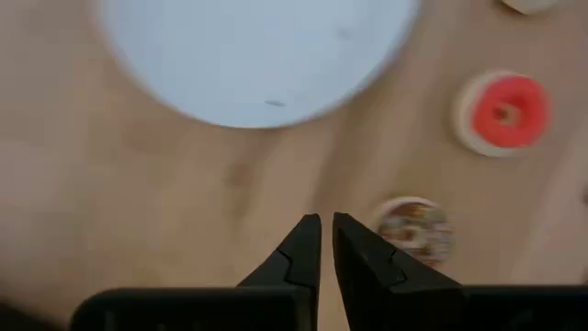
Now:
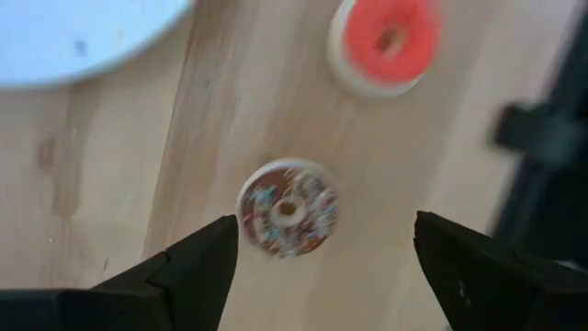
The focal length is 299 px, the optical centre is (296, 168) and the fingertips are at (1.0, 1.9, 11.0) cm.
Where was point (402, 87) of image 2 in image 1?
[513, 152]
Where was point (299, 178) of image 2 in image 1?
[423, 213]
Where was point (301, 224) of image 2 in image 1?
[421, 248]
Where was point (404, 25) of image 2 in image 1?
[520, 108]
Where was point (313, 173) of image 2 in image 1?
[434, 211]
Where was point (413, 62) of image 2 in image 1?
[525, 135]
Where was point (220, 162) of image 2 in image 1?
[357, 193]
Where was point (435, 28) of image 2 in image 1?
[546, 113]
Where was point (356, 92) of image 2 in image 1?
[473, 151]
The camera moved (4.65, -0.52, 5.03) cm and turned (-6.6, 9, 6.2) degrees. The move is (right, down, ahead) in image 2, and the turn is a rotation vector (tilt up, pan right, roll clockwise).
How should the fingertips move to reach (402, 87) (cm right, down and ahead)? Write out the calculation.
Same point in image 1: (513, 152)
Lens distortion: small
Without the rotation = (513, 152) rotated by (6.6, -9, -6.2) degrees = (447, 101)
Shift in x = 447 - 402 = 45 px
Pixels from centre = 447 - 296 = 151 px
Depth = (focal length * move right - pixels from centre * move ahead) / shift = (299 * 4.65 - 151 * 5.03) / 45 = (1390.35 - 759.53) / 45 = 630.82 / 45 = 14.0 cm
Right of the camera = (x - centre x) * depth / focal length = (402 - 296) * 14.0 / 299 = 5.0 cm
Down from the camera = (y - centre y) * depth / focal length = (87 - 168) * 14.0 / 299 = -3.8 cm
From the fingertips = (right, down, depth) - fingertips = (5.0, -3.8, 14.0) - (1.0, 1.9, 11.0) = (4.0, -5.7, 3.0) cm
Between the fingers? no
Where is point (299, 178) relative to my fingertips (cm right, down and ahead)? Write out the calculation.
Same point in image 1: (423, 213)
Lens distortion: small
Without the rotation = (423, 213) rotated by (6.6, -9, -6.2) degrees = (372, 166)
Shift in x = 372 - 299 = 73 px
Pixels from centre = 372 - 296 = 76 px
Depth = (focal length * move right - pixels from centre * move ahead) / shift = (299 * 4.65 - 76 * 5.03) / 73 = (1390.35 - 382.28) / 73 = 1008.07 / 73 = 13.8 cm
Right of the camera = (x - centre x) * depth / focal length = (299 - 296) * 13.8 / 299 = 0.1 cm
Down from the camera = (y - centre y) * depth / focal length = (178 - 168) * 13.8 / 299 = 0.5 cm
From the fingertips = (right, down, depth) - fingertips = (0.1, 0.5, 13.8) - (1.0, 1.9, 11.0) = (-0.9, -1.4, 2.8) cm
Between the fingers? no
